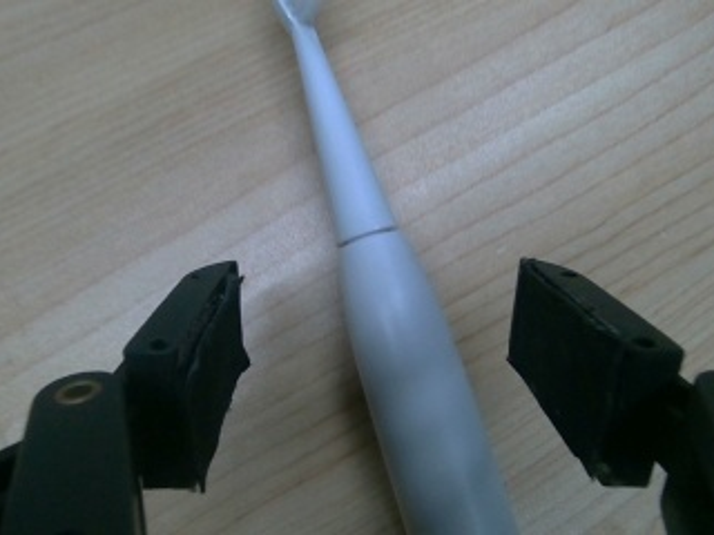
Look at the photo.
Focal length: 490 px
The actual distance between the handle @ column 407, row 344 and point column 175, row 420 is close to 58mm.
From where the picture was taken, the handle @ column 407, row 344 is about 111mm away.
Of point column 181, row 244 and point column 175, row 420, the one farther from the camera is point column 181, row 244.
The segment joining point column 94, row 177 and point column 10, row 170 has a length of 25mm.
